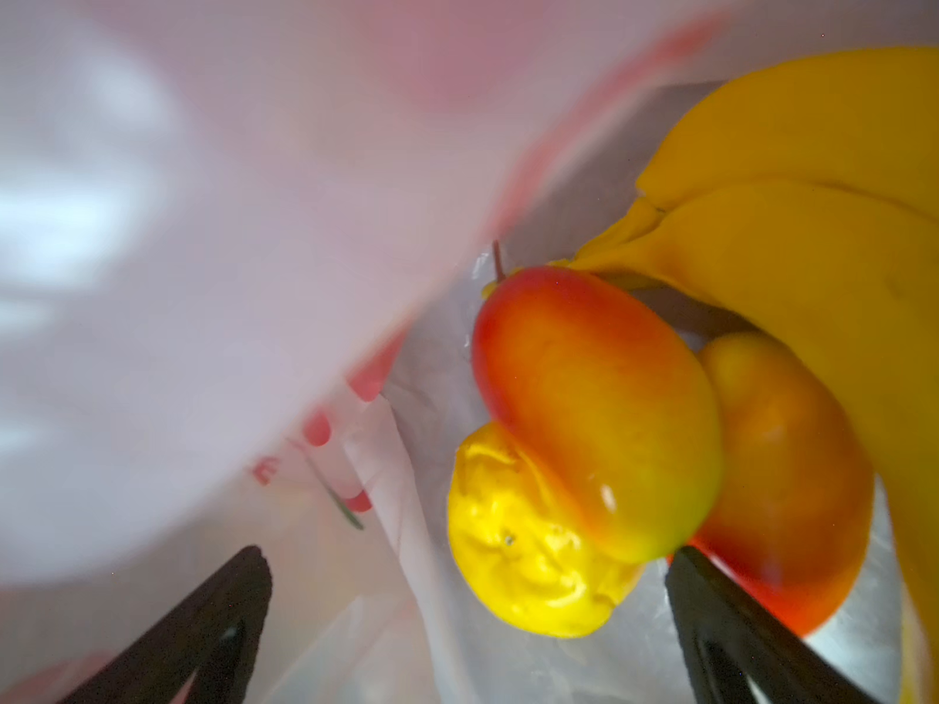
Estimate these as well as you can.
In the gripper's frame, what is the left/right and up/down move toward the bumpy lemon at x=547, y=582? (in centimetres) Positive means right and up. (2.0, -2.1)
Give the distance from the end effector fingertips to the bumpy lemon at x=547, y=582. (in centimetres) 3.1
